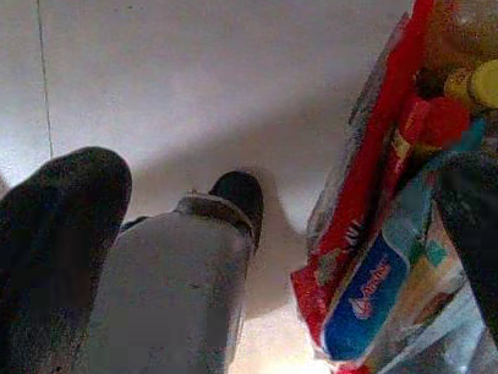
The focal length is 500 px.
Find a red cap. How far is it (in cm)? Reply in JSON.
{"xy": [445, 119], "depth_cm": 24.7}
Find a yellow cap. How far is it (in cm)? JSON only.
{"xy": [497, 85], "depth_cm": 23.1}
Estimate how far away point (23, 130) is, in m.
0.653
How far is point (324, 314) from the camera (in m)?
0.291
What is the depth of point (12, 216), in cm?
7.1
